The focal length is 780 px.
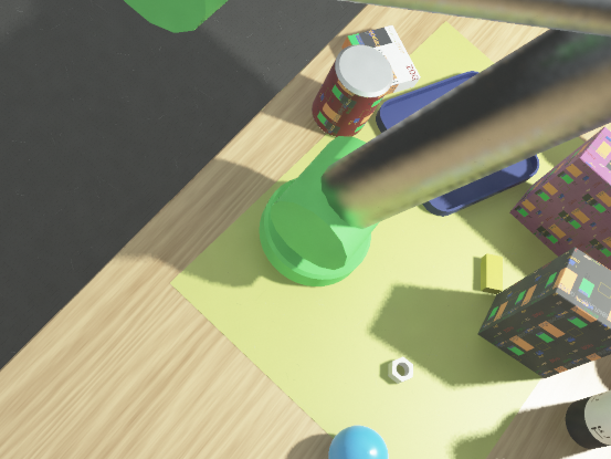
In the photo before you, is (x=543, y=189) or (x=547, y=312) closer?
(x=547, y=312)

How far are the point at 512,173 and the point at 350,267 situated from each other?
301mm

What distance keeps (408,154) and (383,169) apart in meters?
0.041

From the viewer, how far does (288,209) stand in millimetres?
834

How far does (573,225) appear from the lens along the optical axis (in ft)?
3.256

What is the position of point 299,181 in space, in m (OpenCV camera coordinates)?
(-0.006, -0.051, 0.844)

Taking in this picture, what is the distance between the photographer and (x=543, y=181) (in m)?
1.015

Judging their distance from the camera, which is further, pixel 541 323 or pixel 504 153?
pixel 541 323

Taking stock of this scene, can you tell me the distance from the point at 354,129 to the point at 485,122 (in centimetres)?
42.7

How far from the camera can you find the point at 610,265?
3.274ft

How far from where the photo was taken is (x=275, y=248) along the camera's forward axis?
90.8 cm

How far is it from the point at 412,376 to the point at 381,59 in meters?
0.381

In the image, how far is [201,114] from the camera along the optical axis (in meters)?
1.925

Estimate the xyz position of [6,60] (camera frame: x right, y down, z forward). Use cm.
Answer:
(-71.0, -40.1, 183.8)

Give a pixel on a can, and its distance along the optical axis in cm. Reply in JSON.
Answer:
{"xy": [351, 91], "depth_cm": 93.2}

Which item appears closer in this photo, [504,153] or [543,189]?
[504,153]

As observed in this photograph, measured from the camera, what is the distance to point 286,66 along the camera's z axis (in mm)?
2046

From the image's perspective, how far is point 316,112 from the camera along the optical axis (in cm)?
101.3
